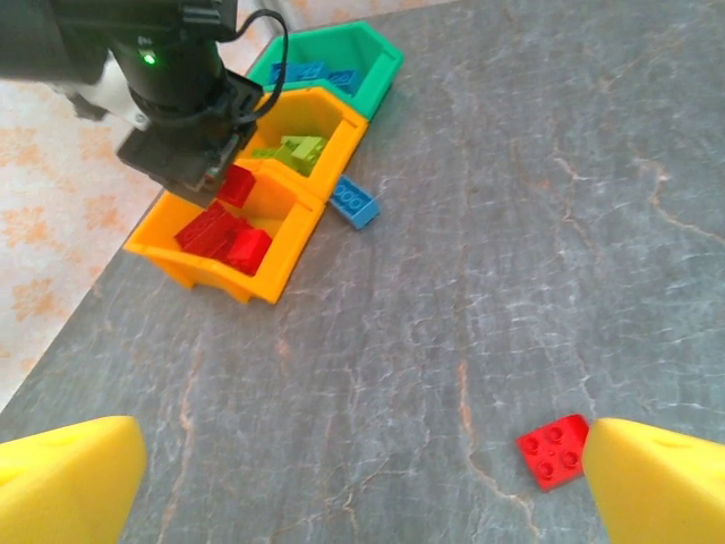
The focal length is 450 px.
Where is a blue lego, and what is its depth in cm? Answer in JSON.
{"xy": [351, 201], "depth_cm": 45.8}
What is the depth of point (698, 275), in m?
0.314
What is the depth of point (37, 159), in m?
0.551
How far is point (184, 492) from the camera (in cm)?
37.6
